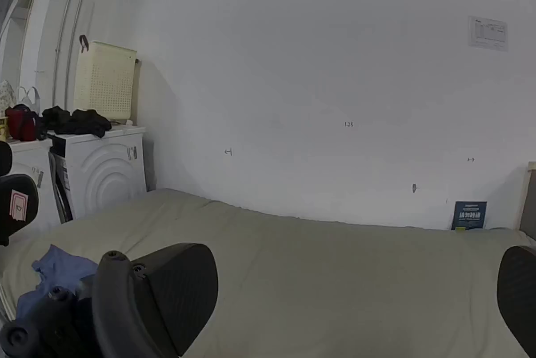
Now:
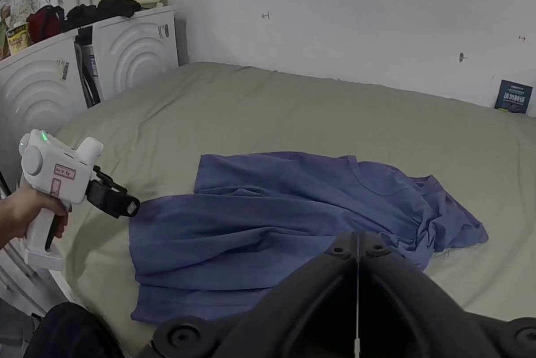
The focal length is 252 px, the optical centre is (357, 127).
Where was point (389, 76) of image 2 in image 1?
[347, 211]
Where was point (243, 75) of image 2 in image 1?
[208, 212]
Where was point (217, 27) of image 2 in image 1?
[183, 155]
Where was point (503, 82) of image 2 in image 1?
[457, 203]
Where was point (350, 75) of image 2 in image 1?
[310, 211]
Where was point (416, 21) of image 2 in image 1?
[369, 159]
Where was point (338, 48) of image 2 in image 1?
[298, 187]
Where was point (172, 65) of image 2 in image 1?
[140, 189]
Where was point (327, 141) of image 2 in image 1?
[289, 296]
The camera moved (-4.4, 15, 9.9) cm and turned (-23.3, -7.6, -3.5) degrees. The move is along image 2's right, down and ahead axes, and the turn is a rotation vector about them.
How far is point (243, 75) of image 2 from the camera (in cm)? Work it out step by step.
Match in image 1: (208, 212)
Lens distortion: too large to triangulate
Depth by eye ~ 107.4 cm
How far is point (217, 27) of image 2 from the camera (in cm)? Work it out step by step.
Match in image 1: (183, 155)
Lens distortion: too large to triangulate
Depth by eye ~ 125.6 cm
